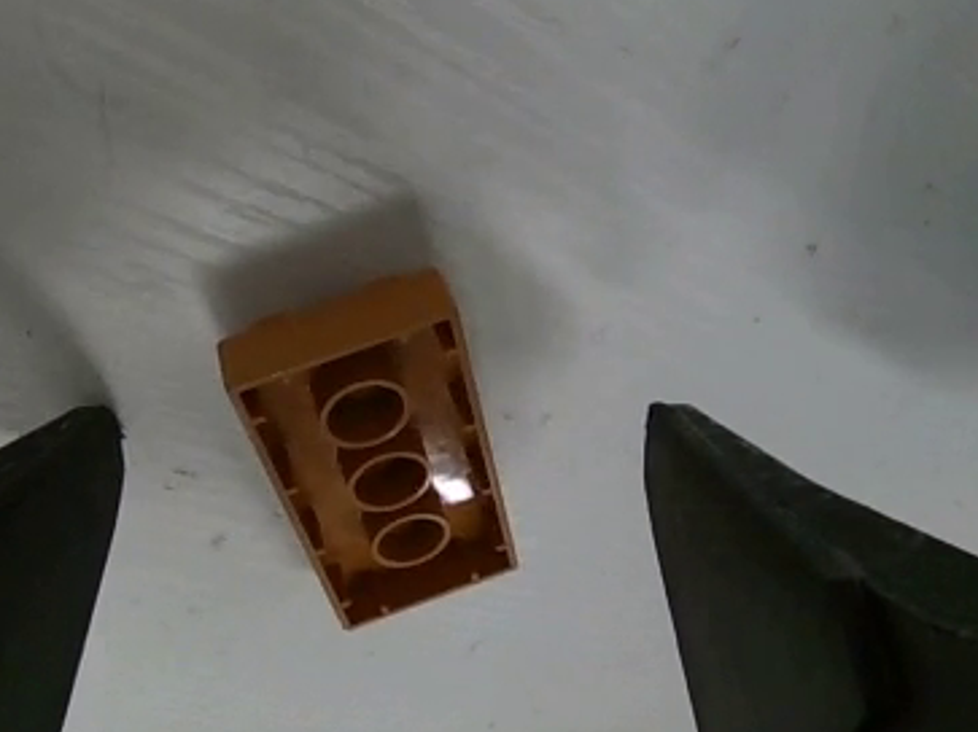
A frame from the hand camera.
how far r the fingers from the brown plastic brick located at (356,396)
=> 0.5 centimeters
